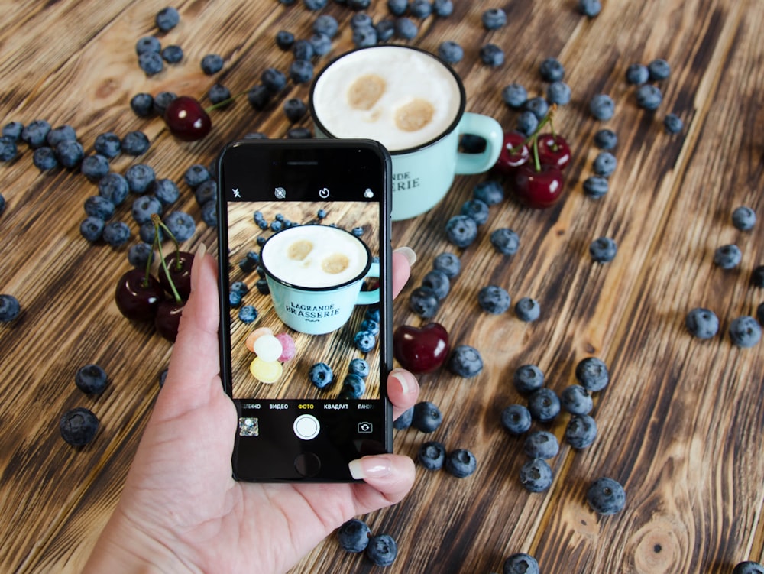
> Planning a pinch grasp: is the black smartphone at (305, 304) narrower than the 3cm finger gap? True or false?
False
> Planning a pinch grasp: is the red cherry at (538, 185) narrower than the 1cm finger gap? True or false?
False
> Planning a pinch grasp: is the cherry at (421, 347) narrower than the 1cm finger gap? True or false?
False
> Planning a pinch grasp: is the light blue mug at (404, 118) narrower than the 4cm finger gap? True or false?
False
> Planning a pinch grasp: is the mug handle at (490, 147) narrower than the 1.8cm finger gap? True or false?
False
